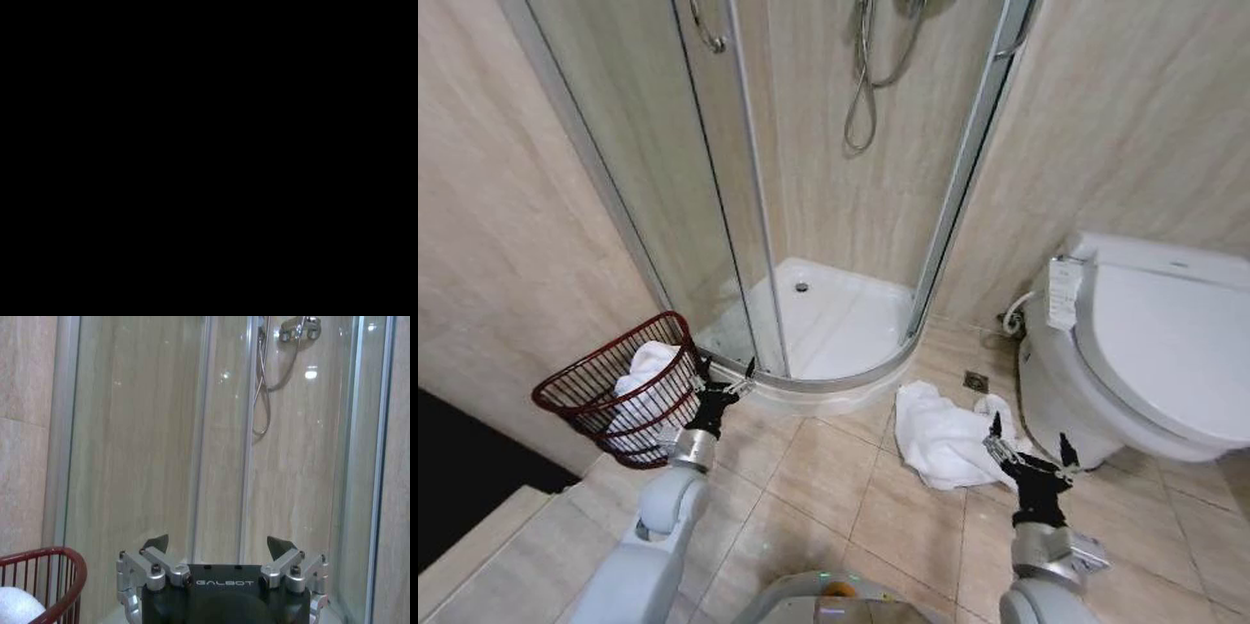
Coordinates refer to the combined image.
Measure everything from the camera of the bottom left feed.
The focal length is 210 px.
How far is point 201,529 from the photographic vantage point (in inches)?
17.67

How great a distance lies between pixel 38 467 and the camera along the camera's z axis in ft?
1.67

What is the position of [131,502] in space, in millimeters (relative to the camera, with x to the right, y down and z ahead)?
(-291, 85, 767)

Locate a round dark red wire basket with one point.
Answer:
(59, 565)

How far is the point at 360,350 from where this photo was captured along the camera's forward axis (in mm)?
1032

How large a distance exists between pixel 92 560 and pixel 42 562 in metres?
0.16

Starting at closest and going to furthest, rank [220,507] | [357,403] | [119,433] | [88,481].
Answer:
[220,507]
[88,481]
[119,433]
[357,403]

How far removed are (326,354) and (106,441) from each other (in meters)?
1.14

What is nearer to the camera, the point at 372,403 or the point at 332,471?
the point at 372,403

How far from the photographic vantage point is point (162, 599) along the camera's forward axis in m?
0.13

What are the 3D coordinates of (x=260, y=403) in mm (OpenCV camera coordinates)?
(289, -301, 1209)

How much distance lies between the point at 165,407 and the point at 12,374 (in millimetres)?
579

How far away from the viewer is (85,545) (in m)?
0.59

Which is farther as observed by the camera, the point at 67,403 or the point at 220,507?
the point at 67,403

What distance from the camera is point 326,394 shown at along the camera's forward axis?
1116mm

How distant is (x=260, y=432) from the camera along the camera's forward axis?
47.27 inches

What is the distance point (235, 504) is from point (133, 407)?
1.711 ft

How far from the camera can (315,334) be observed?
1.14 metres
